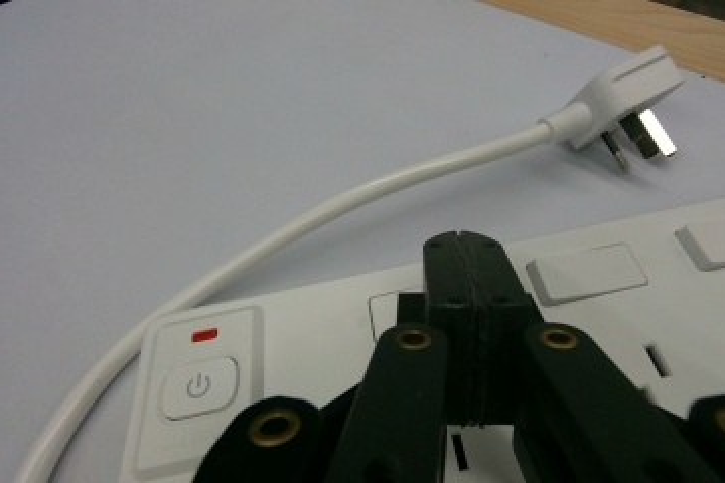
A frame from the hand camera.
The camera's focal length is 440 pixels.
<question>answer left or right: which way must the white power strip move to be horizontally centred in the image?</question>
<answer>left</answer>
<question>Which direction, right or left, gets the white power strip over to the power button?</question>
<answer>left</answer>
<question>With the power button as the goal, is the required motion of the plug to the left or to the right in the image?</question>
<answer>left</answer>
<question>Is the width of the power button smaller than 0.7cm?</question>
<answer>no</answer>
<question>Ignoring horizontal offset, is the white power strip down or up from the power button in the frame?</question>
<answer>up</answer>
<question>Relative to where the white power strip is in the frame, is the plug up or down?</question>
<answer>up</answer>
